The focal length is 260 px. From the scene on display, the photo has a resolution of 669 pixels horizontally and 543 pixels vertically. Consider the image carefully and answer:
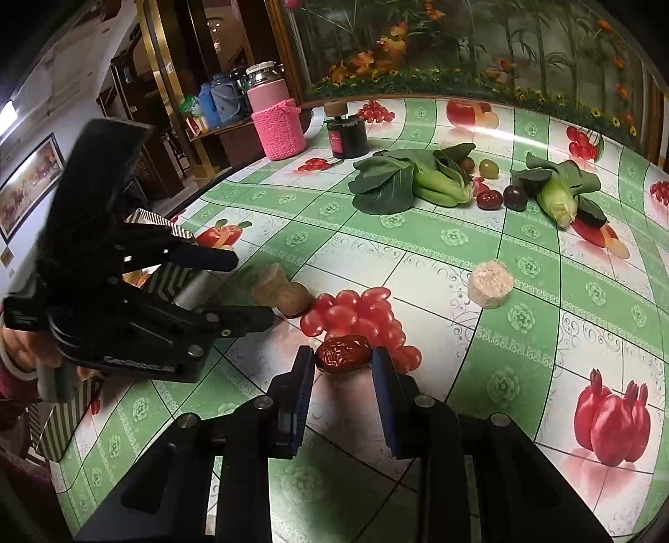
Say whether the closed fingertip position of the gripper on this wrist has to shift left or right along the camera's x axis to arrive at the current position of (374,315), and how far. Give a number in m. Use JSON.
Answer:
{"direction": "right", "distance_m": 0.020}

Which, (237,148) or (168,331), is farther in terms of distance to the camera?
(237,148)

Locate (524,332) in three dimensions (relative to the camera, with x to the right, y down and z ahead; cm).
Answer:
(11.5, 2.8, 13.0)

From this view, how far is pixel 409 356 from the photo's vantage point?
0.456 ft

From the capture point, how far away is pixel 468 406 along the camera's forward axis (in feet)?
0.367

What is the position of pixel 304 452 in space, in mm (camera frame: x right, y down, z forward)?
(-19, 86, 113)

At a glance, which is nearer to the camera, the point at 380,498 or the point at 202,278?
the point at 380,498

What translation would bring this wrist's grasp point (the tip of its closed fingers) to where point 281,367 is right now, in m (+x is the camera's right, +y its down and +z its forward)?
(-0.038, 0.013, 0.020)

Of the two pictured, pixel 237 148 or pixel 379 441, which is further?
pixel 237 148

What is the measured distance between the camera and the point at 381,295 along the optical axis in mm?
171

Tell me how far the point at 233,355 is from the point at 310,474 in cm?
9.5

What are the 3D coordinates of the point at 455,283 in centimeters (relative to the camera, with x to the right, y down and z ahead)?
(7.8, -0.2, 16.6)

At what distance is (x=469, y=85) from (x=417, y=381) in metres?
1.202

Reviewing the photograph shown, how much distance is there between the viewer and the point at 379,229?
219 millimetres

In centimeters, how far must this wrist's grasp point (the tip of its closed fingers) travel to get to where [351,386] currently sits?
1.9

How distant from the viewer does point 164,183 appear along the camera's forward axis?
284.2cm

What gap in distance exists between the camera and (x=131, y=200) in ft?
8.616

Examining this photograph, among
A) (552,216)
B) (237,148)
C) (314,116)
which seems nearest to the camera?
(552,216)

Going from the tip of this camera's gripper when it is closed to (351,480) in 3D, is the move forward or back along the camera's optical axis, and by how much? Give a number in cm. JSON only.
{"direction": "back", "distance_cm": 3.0}

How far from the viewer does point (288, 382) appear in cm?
8.6

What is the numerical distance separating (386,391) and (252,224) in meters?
0.244

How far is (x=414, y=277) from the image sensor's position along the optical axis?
0.579 feet

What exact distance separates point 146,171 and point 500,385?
4260mm

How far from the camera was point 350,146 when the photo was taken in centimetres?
33.9

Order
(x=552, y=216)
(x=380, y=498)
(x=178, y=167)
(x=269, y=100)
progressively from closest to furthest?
(x=380, y=498)
(x=552, y=216)
(x=269, y=100)
(x=178, y=167)

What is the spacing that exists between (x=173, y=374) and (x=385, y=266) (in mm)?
155

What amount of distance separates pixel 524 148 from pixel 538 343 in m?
0.334
